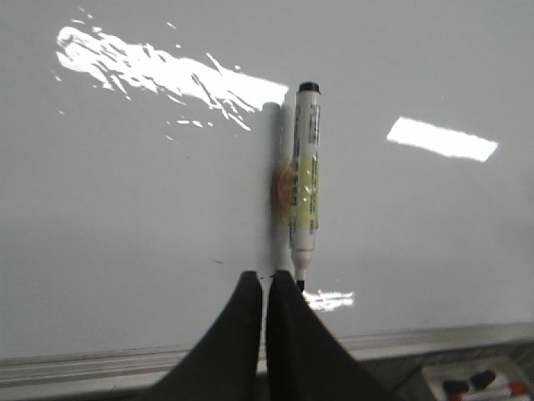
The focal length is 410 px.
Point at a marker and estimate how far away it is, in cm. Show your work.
Location: (304, 164)
Edges: (292, 186), (317, 186)
Apparent size = 317 - 292 = 25 px
Physical size ≈ 1.5 cm
Distance = focal length · physical size / apparent size = 410 · 1.5 / 25 = 24.6 cm
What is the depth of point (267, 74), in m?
0.265
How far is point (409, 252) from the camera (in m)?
0.316
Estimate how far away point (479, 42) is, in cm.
40.7
